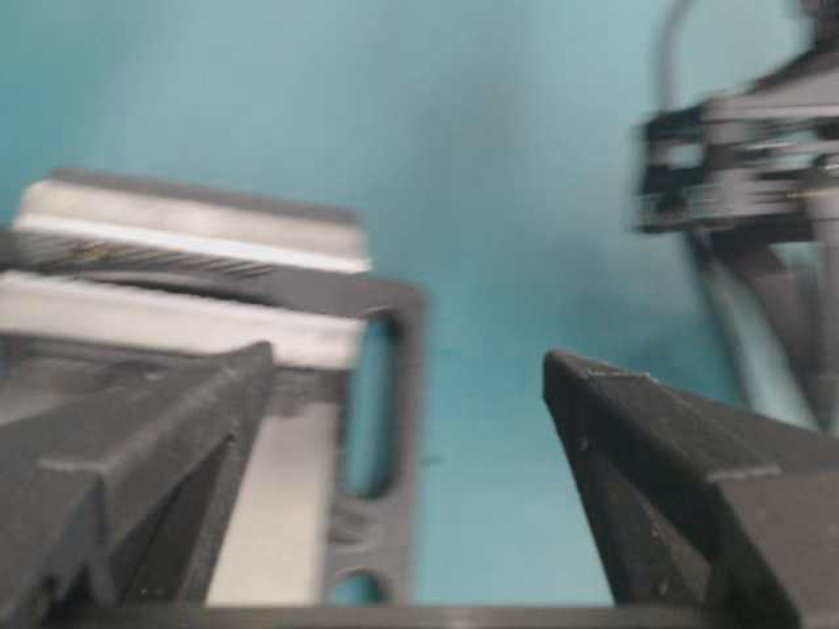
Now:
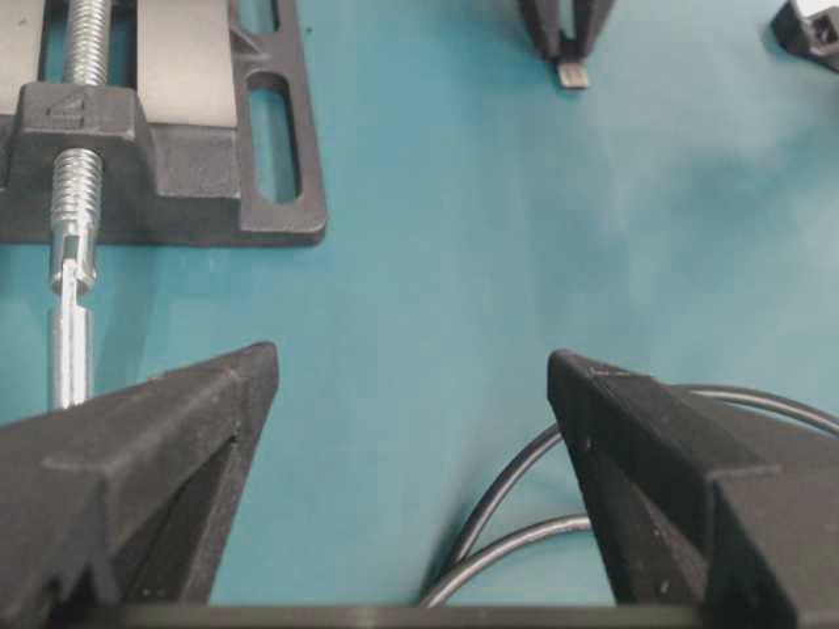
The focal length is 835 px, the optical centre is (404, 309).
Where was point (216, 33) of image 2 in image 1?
[306, 560]
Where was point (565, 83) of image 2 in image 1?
hidden
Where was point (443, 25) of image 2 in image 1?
hidden
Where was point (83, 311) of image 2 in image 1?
out of view
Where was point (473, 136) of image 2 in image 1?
out of view
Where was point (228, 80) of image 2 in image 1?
out of view
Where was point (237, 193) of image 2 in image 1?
out of view
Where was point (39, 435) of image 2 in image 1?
on the gripper
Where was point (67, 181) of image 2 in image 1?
out of view
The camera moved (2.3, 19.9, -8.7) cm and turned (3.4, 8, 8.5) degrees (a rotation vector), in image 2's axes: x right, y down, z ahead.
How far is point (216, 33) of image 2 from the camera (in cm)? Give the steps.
Match in image 1: (306, 560)
Lens distortion: small
Corrected for the turn = (306, 560) rotated by (-3.4, -8, -8.5) degrees = (226, 643)
Parallax in y = 643 - 33 = 610 px
Pixels from centre = 643 - 309 = 334 px
Depth = (focal length * move down - pixels from centre * move ahead) / parallax = (835 * 19.9 - 334 * (-8.7)) / 610 = (16616.5 - (-2905.8)) / 610 = 19522.3 / 610 = 32.0 cm
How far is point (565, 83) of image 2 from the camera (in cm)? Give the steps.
Match in image 1: hidden, so can't triangulate
Depth by eye: about 40.6 cm
